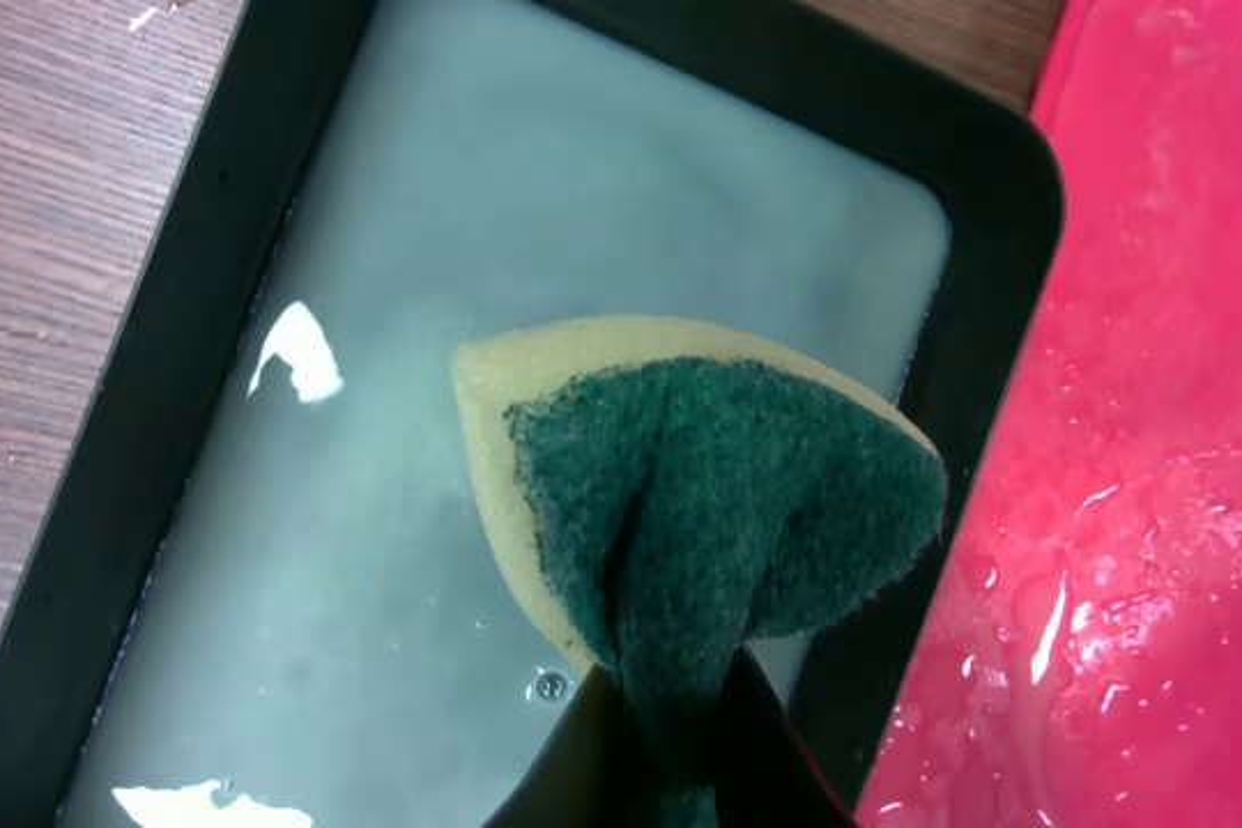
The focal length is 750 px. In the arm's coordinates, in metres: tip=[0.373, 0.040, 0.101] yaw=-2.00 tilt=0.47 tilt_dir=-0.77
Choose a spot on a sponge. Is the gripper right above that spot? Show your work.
Sponge: pixel (711, 486)
Spot straight below the gripper: (671, 679)
Error right in the picture ≈ 0.001 m
Error up in the picture ≈ 0.027 m
Picture right, in the arm's axes = (cos(yaw), sin(yaw)) = (cos(-2.00), sin(-2.00)) = (-0.416, -0.909)
Picture up, in the arm's axes = (-sin(yaw), cos(yaw)) = (0.909, -0.416)
Move = error right × picture right + error up × picture up = 0.001 × (-0.416, -0.909) + 0.027 × (0.909, -0.416) = (0.024, -0.012) m
New position = tip + move = (0.373, 0.040) + (0.024, -0.012) = (0.397, 0.028) m
Length of the move = √(0.024² + (-0.012)²) = 0.027 m
Lined up (within 0.02 m)? 0.027 ≥ 0.02, so no
